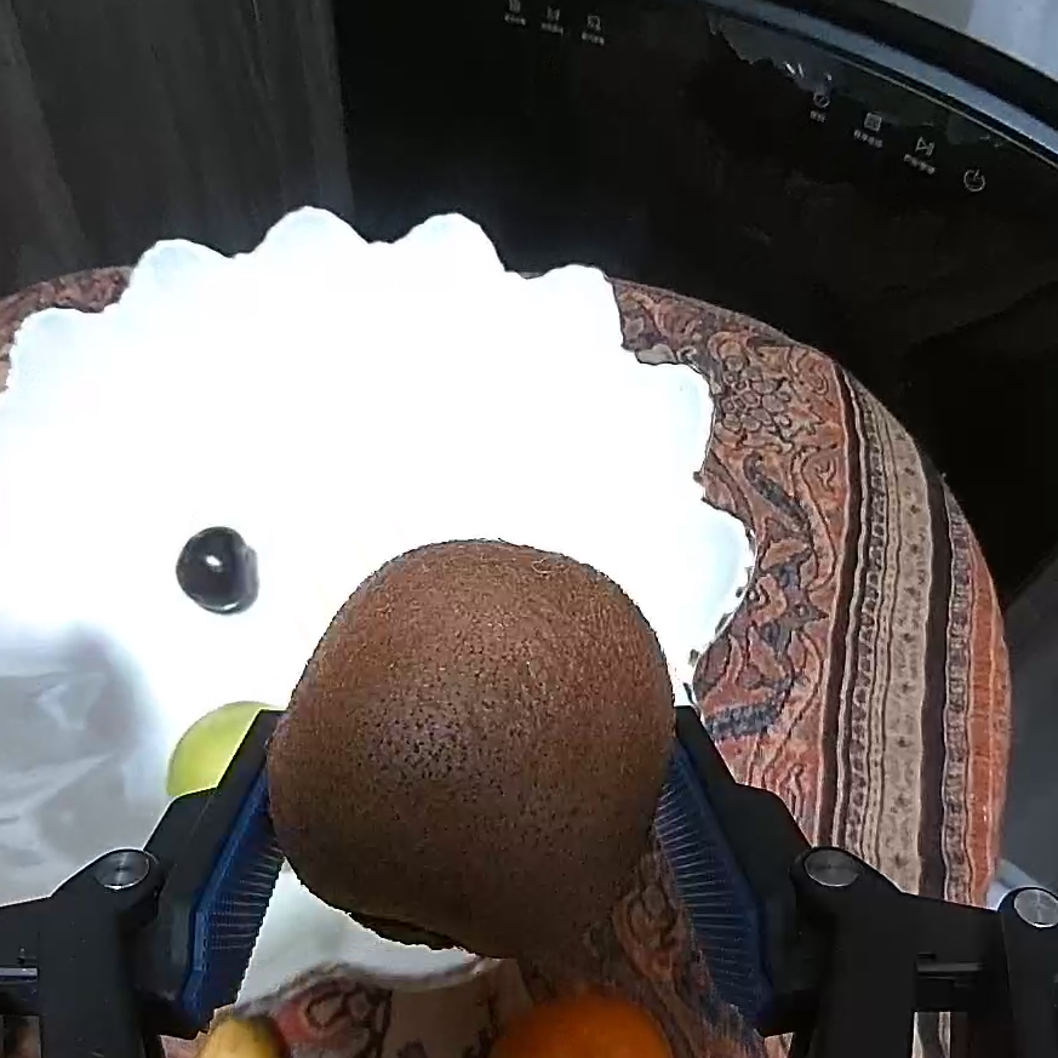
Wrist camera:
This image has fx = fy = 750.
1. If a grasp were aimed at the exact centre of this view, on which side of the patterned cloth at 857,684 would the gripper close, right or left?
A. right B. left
B
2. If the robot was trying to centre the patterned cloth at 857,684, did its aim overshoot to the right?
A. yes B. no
B
